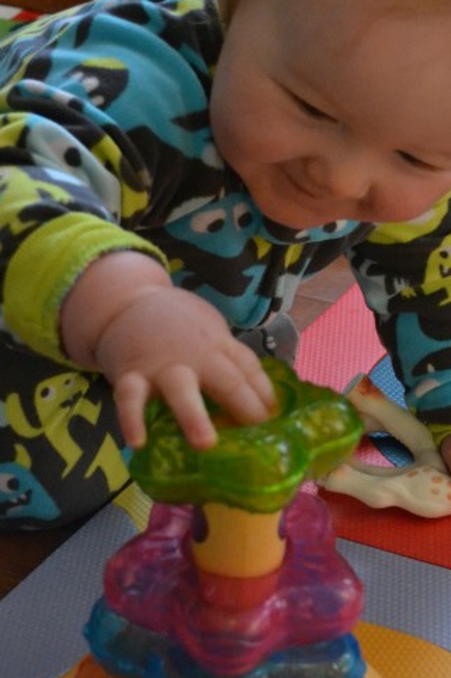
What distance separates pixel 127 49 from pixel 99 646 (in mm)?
344

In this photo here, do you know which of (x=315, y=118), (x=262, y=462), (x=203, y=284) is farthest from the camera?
(x=203, y=284)

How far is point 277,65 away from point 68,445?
315 millimetres

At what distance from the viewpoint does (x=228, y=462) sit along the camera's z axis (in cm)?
63

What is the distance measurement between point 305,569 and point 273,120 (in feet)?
0.75

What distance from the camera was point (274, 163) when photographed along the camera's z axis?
841 mm

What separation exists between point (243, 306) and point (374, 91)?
10.5 inches

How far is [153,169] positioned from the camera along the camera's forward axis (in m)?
0.87

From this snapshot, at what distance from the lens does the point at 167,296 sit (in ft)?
2.13

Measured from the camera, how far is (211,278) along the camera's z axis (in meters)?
0.96

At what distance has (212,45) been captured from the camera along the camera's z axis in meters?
0.90

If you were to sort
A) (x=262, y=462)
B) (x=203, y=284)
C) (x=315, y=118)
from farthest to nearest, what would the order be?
1. (x=203, y=284)
2. (x=315, y=118)
3. (x=262, y=462)

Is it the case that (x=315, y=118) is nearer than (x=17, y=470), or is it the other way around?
(x=315, y=118)

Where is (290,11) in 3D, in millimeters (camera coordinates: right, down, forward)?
(32, -159, 773)

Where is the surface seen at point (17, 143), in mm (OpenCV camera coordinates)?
(-102, -96, 787)

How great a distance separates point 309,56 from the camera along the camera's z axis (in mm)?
763

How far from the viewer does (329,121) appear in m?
0.78

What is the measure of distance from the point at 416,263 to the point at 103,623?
0.39 meters

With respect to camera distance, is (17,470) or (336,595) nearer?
(336,595)

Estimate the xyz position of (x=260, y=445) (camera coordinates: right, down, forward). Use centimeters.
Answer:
(1, 4, 64)

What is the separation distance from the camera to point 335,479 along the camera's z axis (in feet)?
3.33

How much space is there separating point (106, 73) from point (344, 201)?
0.50 ft

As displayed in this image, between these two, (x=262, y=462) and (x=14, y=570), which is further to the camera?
(x=14, y=570)
